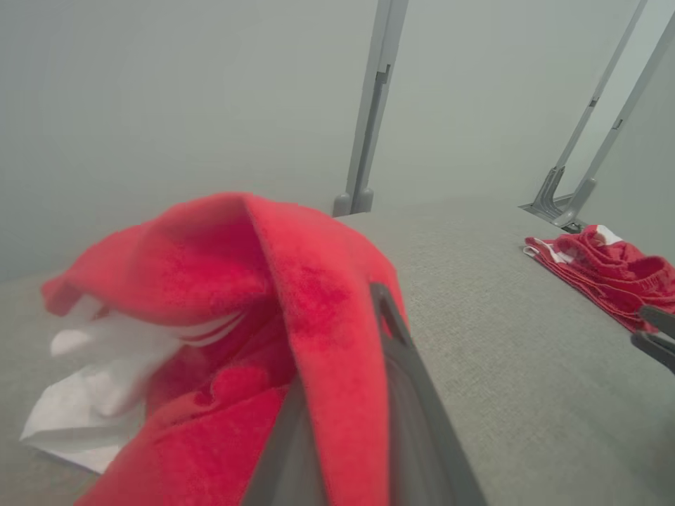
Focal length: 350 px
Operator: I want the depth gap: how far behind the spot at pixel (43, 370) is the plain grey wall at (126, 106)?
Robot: About 26.1 cm.
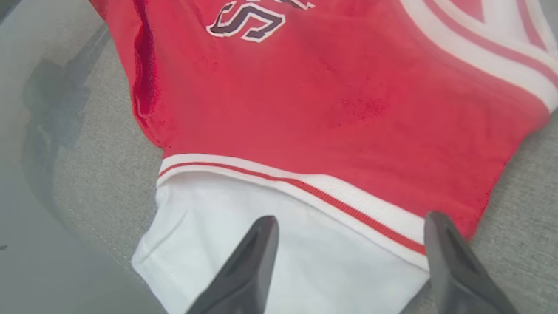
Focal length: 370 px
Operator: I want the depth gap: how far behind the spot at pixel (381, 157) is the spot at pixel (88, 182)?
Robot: About 12.2 cm.
